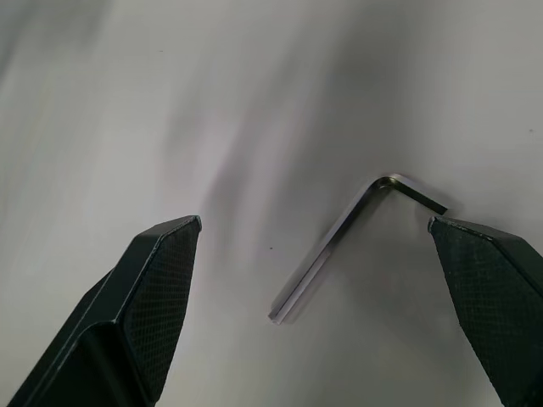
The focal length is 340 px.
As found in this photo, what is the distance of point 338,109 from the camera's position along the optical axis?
12.8cm

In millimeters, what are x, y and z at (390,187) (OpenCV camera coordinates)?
(42, -5, 114)

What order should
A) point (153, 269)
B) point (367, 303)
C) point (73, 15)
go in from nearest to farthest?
1. point (153, 269)
2. point (367, 303)
3. point (73, 15)

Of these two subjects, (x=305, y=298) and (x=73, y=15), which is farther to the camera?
(x=73, y=15)

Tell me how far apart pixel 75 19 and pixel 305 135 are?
16.3cm

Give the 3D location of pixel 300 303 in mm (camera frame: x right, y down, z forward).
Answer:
(12, 35, 116)

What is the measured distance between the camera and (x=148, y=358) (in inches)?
2.58

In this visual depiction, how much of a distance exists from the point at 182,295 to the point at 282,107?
86 mm

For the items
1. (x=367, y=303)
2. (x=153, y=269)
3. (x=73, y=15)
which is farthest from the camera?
(x=73, y=15)

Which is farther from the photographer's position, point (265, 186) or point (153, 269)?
point (265, 186)

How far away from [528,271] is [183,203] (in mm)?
116

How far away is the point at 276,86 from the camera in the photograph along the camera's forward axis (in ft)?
0.459

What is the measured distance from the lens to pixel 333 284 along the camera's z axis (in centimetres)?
11.3

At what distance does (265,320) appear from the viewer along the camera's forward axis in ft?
0.385

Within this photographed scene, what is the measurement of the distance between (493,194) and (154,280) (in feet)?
0.328

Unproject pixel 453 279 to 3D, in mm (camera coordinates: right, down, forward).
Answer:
(48, 20, 87)

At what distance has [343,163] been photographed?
0.401 feet

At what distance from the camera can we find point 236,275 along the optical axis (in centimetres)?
12.6

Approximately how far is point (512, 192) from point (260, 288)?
86mm

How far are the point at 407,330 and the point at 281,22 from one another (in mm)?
129

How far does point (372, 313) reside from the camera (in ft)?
0.348

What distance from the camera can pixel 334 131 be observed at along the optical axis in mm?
126
